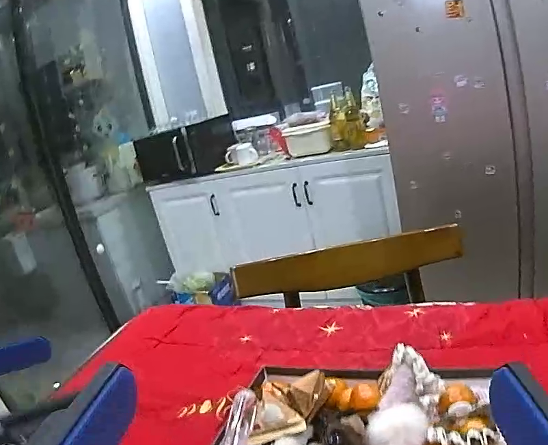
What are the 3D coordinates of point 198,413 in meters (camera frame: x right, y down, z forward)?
(-0.100, 0.240, 0.492)

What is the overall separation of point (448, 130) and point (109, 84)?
185.6cm

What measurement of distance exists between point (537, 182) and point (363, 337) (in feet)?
2.93

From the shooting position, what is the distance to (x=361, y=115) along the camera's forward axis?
70.25 inches

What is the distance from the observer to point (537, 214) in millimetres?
1116

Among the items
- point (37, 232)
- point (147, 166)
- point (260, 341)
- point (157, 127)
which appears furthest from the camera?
point (157, 127)

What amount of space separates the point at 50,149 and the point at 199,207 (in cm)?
82.0

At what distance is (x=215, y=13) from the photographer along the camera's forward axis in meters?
2.23

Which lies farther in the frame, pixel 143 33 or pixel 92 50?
pixel 143 33

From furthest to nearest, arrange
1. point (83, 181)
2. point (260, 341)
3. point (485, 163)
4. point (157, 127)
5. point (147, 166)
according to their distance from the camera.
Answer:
1. point (157, 127)
2. point (147, 166)
3. point (83, 181)
4. point (485, 163)
5. point (260, 341)

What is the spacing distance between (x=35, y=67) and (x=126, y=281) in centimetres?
125.4

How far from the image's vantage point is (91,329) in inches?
77.64

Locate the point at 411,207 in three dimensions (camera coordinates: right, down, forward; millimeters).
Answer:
(437, -49, 1296)

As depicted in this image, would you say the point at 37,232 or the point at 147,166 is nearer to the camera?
the point at 37,232

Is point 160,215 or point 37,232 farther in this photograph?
point 160,215

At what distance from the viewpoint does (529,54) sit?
3.177 ft

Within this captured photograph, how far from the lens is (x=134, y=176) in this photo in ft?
7.75

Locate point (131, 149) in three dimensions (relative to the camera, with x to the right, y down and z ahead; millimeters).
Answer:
(-833, -430, 2339)

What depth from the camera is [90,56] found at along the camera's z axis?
2048mm

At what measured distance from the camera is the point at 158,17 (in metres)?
2.25

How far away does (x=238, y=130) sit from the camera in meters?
2.25

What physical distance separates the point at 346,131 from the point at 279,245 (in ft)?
2.07

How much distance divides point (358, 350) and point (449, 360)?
125 mm
